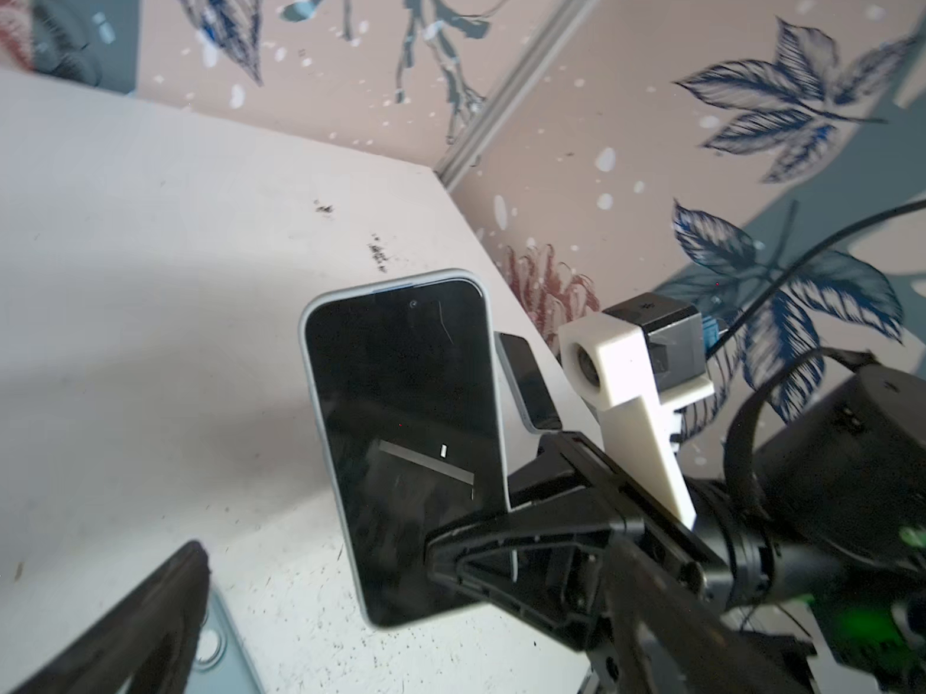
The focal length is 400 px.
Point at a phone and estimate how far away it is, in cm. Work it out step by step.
Pixel: (396, 343)
Endpoints: (327, 466), (500, 432)
Size in the image = √((500 - 327)² + (466 - 432)²) = 176 px
Real size ≈ 7.3 cm
Distance = focal length × real size / size in the image = 400 × 7.3 / 176 = 16.6 cm
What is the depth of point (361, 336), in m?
0.15
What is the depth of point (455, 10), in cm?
58.6
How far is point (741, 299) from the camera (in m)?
0.55
